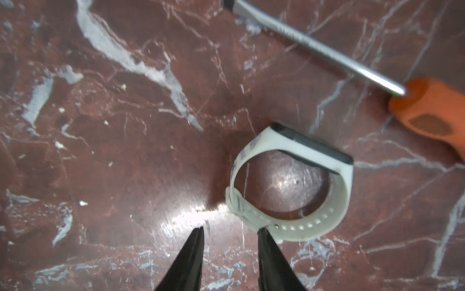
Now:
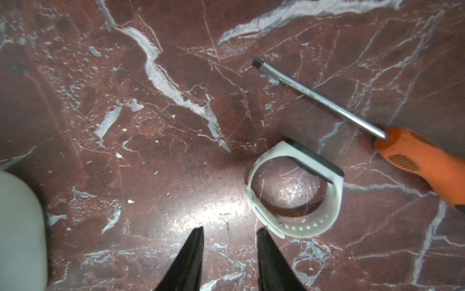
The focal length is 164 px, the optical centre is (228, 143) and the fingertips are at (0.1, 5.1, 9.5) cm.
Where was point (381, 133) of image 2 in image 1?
[400, 88]
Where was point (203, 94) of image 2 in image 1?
[161, 53]
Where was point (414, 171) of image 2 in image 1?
[444, 137]
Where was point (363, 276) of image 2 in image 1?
[374, 272]
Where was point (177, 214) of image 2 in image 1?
[144, 214]
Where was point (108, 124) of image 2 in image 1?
[38, 104]
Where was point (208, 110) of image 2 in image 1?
[169, 75]
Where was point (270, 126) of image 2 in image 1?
[252, 92]
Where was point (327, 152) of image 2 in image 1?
[327, 122]
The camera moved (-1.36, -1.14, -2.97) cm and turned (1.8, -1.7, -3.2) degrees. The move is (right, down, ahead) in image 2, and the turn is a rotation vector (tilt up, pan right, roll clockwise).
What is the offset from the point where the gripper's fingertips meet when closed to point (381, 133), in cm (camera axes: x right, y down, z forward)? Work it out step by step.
Same point in image 1: (400, 88)
Lens distortion: small, but non-square pixels can throw off triangulation
Depth by eye ~ 10.6 cm
Right of the camera = (x - centre x) * depth / focal length = (381 - 228) * 10.6 / 164 = 9.9 cm
Down from the camera = (y - centre y) * depth / focal length = (133 - 143) * 10.6 / 164 = -0.6 cm
From the fingertips = (right, down, depth) - fingertips = (9.9, -0.6, 10.6) - (0.1, 5.1, 9.5) = (9.8, -5.7, 1.1) cm
Between the fingers? no
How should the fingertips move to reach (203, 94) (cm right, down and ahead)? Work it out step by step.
Same point in image 1: (161, 53)
Lens distortion: small
Corrected for the turn = (161, 53) rotated by (-1.8, 1.7, 3.2) degrees = (172, 57)
Parallax in y = 57 - 94 = -37 px
Pixels from centre = 57 - 143 = -86 px
Depth = (focal length * move down - pixels from centre * move ahead) / parallax = (164 * (-1.14) - (-86) * (-2.97)) / (-37) = (-186.96 - 255.42) / (-37) = -442.38 / (-37) = 12.0 cm
Right of the camera ~ -1.8 cm
Down from the camera ~ -3.3 cm
From the fingertips = (right, down, depth) - fingertips = (-1.8, -3.3, 12.0) - (0.1, 5.1, 9.5) = (-1.9, -8.4, 2.5) cm
Between the fingers? no
